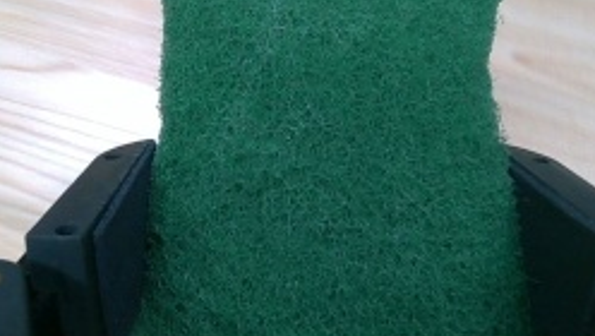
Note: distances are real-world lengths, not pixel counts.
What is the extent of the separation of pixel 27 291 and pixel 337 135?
0.048 m

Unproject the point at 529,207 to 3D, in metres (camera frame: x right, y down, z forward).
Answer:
(0.038, 0.006, 0.086)

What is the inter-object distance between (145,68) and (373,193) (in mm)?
138

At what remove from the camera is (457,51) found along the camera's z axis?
0.274ft

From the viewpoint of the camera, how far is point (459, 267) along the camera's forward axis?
0.266 ft

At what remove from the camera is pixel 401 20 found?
81mm

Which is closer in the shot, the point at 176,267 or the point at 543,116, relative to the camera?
the point at 176,267

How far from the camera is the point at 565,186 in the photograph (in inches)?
3.33

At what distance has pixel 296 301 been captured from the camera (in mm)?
79

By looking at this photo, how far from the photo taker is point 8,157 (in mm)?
172

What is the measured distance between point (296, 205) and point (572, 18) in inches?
7.25

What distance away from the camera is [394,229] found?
3.12 inches

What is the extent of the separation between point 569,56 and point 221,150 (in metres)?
0.171

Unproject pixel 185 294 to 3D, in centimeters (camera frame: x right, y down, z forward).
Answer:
(-1.8, 2.0, 8.4)

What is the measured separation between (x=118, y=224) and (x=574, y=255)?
67mm

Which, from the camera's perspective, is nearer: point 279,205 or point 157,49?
point 279,205

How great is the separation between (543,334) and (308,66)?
56 mm

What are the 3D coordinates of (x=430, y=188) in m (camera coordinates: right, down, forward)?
(0.020, 0.003, 0.080)

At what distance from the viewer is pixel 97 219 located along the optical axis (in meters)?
0.072

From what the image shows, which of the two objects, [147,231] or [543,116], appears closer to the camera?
[147,231]

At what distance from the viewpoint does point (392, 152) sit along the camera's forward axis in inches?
3.14
